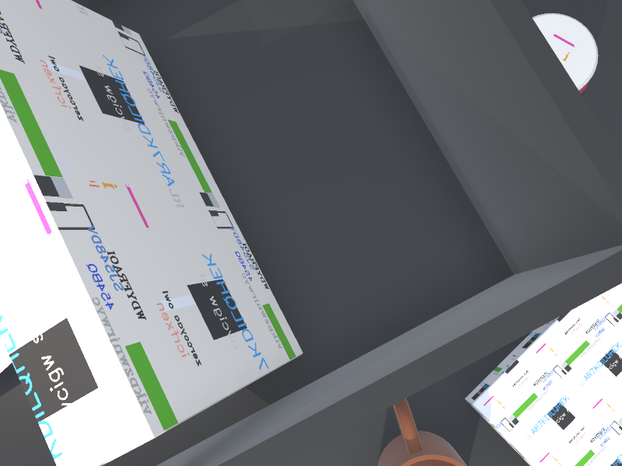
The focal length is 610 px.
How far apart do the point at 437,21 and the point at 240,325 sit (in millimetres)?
229

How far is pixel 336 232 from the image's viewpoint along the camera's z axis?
1.639 feet

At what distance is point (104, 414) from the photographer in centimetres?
29.2

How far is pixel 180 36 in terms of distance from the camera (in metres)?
0.533

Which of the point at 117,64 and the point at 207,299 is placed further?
the point at 117,64

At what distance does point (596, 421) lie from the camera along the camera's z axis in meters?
0.438

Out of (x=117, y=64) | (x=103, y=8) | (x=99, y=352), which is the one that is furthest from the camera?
(x=103, y=8)

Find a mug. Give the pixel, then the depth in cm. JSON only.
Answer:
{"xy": [414, 447], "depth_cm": 40.4}

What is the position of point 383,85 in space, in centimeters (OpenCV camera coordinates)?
(6.1, -12.4, 51.4)

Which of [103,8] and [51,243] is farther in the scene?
[103,8]

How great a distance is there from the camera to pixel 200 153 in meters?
0.517

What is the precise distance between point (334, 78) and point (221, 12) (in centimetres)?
11.7

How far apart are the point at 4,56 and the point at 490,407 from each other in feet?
1.277

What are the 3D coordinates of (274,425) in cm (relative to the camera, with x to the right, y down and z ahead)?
(-1.8, 9.8, 31.2)

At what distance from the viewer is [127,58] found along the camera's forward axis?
471 millimetres

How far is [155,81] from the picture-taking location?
0.495 m

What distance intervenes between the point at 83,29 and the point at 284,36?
6.66 inches

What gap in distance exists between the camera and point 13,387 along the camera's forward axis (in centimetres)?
50.0
